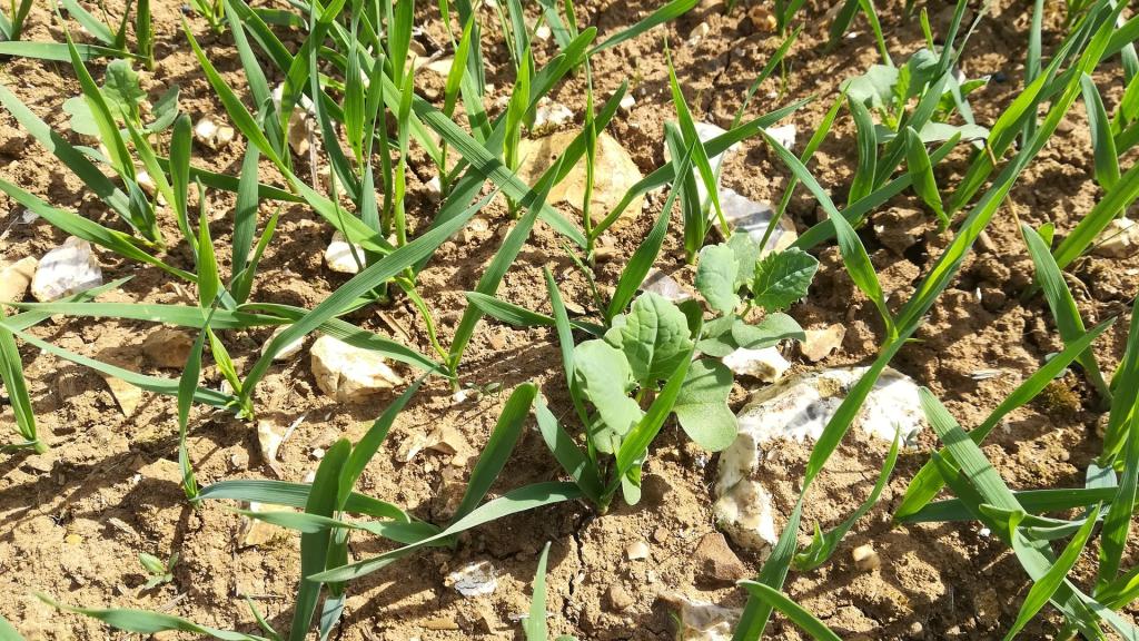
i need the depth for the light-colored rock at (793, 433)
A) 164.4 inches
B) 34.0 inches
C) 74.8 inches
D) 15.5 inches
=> D
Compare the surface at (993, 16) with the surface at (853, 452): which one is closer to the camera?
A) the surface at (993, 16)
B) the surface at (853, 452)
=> B
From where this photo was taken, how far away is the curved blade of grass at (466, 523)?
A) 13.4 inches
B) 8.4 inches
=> A
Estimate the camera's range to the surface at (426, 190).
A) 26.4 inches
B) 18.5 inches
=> B
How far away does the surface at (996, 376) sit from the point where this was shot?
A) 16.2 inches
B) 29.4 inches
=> A
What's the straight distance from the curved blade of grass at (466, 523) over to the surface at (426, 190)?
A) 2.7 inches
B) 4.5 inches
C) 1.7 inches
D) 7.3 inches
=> D
